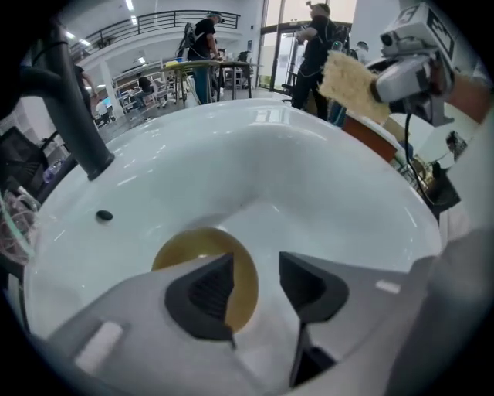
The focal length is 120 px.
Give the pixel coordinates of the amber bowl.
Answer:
(197, 247)

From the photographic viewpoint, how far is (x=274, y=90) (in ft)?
11.112

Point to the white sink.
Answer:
(324, 178)

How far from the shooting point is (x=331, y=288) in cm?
4.5
